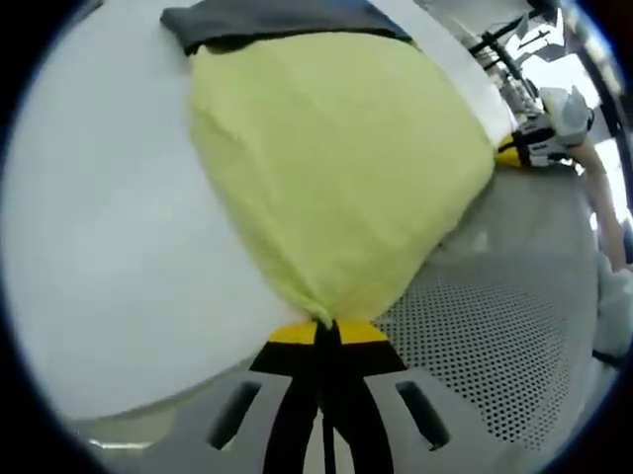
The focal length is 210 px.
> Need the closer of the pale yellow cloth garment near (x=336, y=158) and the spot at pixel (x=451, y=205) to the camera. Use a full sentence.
Out of the pale yellow cloth garment near (x=336, y=158) and the spot at pixel (x=451, y=205), closest to the camera is the pale yellow cloth garment near (x=336, y=158).
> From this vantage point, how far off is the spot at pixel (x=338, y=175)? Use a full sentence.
The estimated depth of the spot at pixel (x=338, y=175) from the camera is 0.130 m.
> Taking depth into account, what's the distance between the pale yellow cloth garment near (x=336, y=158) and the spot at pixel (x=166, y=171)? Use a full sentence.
A straight line from the pale yellow cloth garment near (x=336, y=158) to the spot at pixel (x=166, y=171) would be 0.108 m long.
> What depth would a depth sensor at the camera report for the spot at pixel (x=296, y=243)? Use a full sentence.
The spot at pixel (x=296, y=243) lies at roughly 0.115 m from the camera.
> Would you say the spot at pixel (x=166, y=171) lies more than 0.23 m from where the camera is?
No
